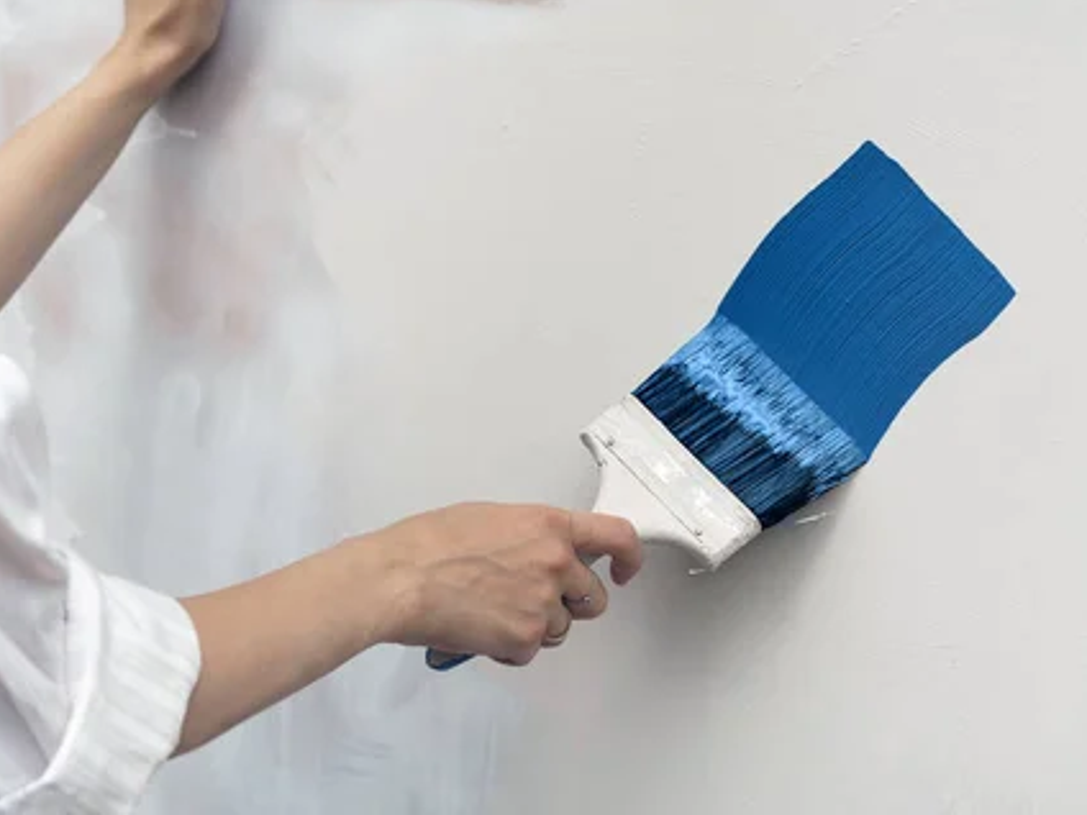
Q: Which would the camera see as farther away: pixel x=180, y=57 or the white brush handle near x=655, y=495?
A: Pixel x=180, y=57
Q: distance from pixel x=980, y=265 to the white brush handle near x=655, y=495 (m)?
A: 0.19 m
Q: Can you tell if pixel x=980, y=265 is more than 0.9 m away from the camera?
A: Yes
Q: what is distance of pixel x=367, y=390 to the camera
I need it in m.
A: 1.43 m
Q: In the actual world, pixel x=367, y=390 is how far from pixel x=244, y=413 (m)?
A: 0.09 m
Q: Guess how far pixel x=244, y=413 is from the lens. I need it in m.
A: 1.48 m
